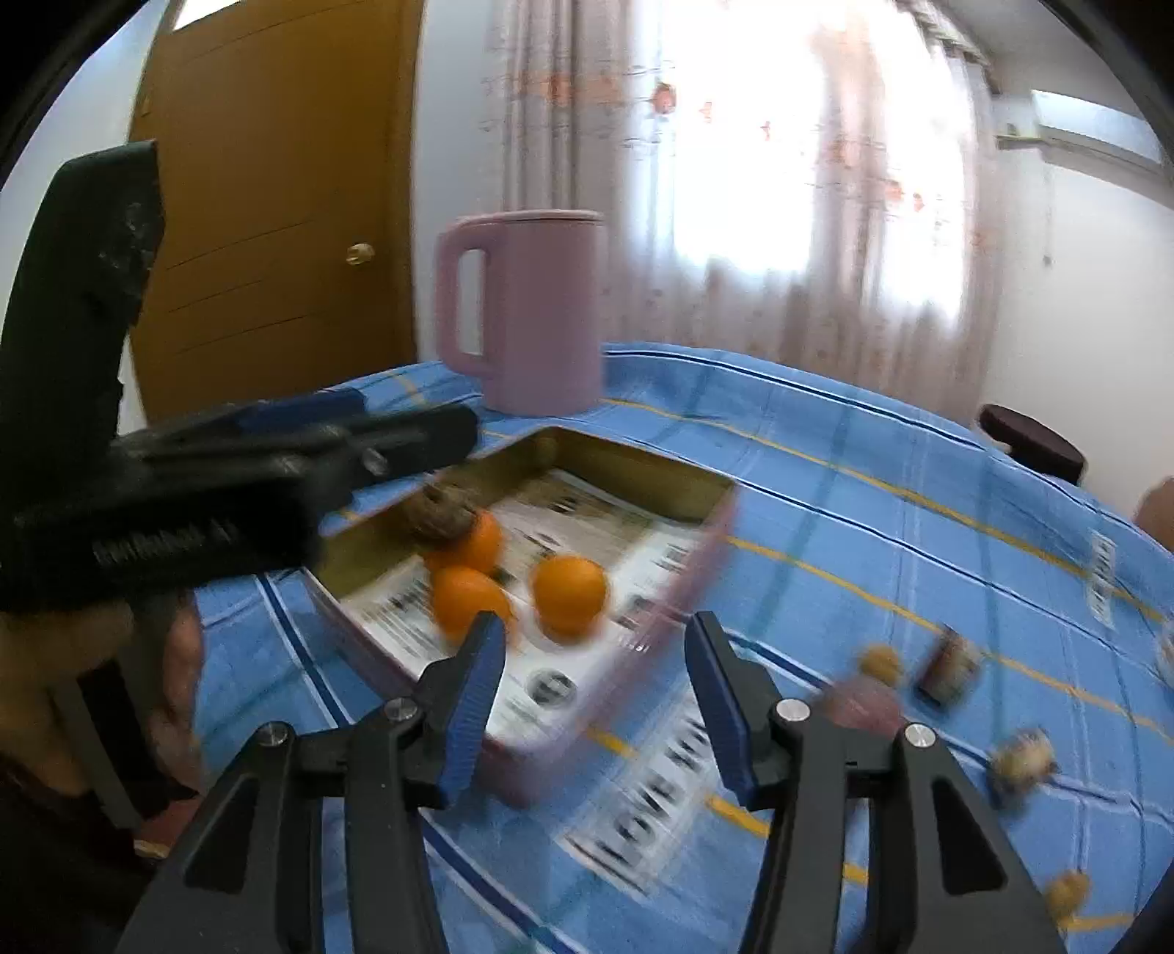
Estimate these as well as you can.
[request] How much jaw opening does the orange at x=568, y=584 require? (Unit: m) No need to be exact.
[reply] 0.04 m.
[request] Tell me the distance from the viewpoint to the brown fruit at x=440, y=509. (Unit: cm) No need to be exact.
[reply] 20 cm.
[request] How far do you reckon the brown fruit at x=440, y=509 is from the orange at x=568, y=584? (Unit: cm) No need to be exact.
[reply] 7 cm.
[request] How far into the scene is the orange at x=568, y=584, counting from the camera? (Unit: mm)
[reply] 197 mm.
